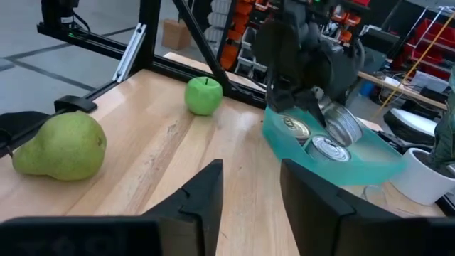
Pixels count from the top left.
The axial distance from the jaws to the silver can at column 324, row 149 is 0.306 m.
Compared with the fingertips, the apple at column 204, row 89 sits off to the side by 0.059 m left.
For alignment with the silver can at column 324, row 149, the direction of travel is right.
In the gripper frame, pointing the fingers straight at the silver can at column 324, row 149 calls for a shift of 0.174 m right and 0.136 m down.
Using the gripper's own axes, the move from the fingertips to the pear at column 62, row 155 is 0.189 m left, 0.056 m down and 0.123 m forward.
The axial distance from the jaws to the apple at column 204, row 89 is 0.358 m.
